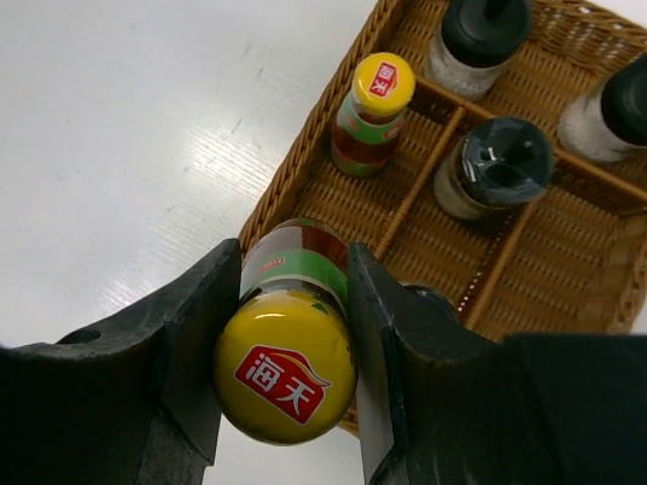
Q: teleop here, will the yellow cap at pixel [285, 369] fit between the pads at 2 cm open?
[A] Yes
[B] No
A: B
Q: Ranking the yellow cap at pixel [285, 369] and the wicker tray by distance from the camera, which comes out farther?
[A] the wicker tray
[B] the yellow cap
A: A
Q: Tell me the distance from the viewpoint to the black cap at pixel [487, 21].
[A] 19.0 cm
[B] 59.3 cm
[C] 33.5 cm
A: C
